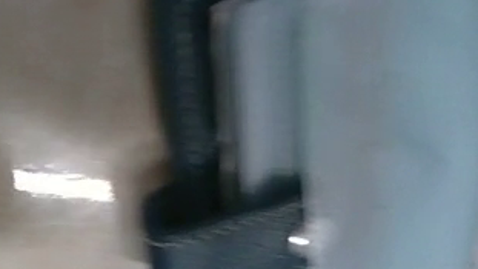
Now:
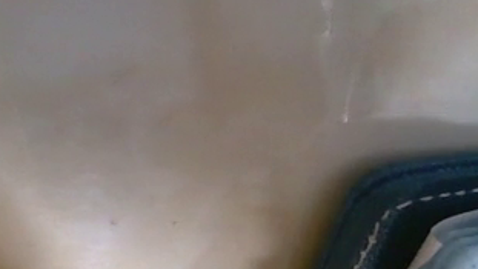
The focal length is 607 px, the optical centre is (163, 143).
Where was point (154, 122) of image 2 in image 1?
[45, 12]
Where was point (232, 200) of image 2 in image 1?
[110, 80]
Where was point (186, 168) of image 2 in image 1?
[73, 51]
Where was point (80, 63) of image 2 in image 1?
out of view
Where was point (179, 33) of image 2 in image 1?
out of view
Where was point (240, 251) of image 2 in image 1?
[125, 130]
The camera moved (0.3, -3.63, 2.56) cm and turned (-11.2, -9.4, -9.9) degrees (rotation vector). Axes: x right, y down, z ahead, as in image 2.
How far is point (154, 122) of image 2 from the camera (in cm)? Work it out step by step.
Same point in image 1: (45, 12)
Lens distortion: small
Corrected for the turn = (45, 12) rotated by (11.2, 9.4, 9.9) degrees = (177, -127)
Parallax in y = -127 − 122 = -249 px
Pixels from centre = -127 − 143 = -270 px
Depth = (focal length × move down − pixels from centre × move ahead) / parallax = (607 × (-3.63) − (-270) × 2.56) / (-249) = (-2203.41 − (-691.2)) / (-249) = -1512.21 / (-249) = 6.1 cm
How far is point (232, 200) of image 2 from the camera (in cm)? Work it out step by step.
Same point in image 1: (110, 80)
Lens distortion: small
Corrected for the turn = (110, 80) rotated by (11.2, 9.4, 9.9) degrees = (232, -44)
Parallax in y = -44 − 200 = -244 px
Pixels from centre = -44 − 143 = -187 px
Depth = (focal length × move down − pixels from centre × move ahead) / parallax = (607 × (-3.63) − (-187) × 2.56) / (-244) = (-2203.41 − (-478.72)) / (-244) = -1724.69 / (-244) = 7.1 cm
